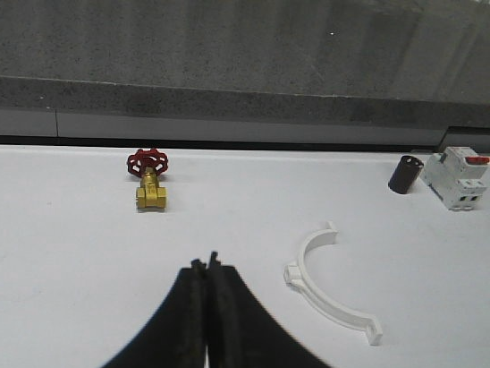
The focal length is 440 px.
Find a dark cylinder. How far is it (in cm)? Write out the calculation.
Position in the image: (407, 170)
Endpoints: (396, 192), (414, 157)
Span in pixels = √((414 − 396)² + (192 − 157)²) = 39 px
True span ≈ 5.2 cm
Distance from the camera = focal length × true span ÷ span in pixels = 440 × 5.2 ÷ 39 = 58.7 cm
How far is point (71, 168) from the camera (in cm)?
56.2
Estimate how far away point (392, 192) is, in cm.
61.3
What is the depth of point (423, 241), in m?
0.543
